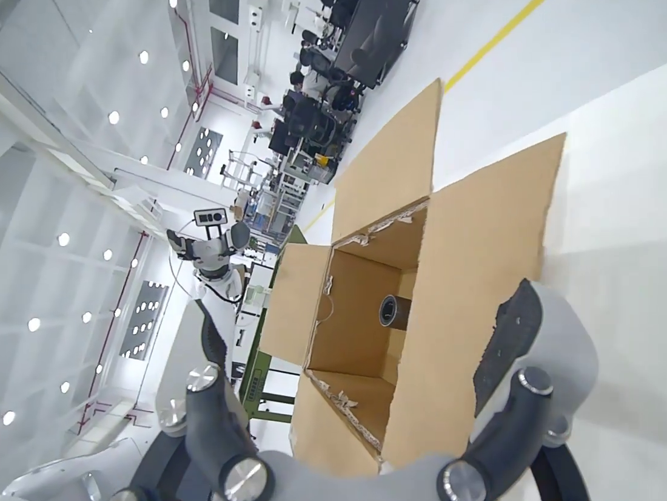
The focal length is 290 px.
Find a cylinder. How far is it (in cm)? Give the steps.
Position in the image: (393, 309)
Endpoints: (391, 328), (397, 296)
Span in the image = sqrt((397 - 391)^2 + (328 - 296)^2) = 33 px
Real span: about 4.9 cm
Depth = focal length * real span / span in the image = 290 * 4.9 / 33 = 43.1 cm
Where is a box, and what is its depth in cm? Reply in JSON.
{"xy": [391, 242], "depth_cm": 41.4}
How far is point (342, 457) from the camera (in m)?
0.280
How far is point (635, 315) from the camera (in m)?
0.222
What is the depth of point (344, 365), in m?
0.525
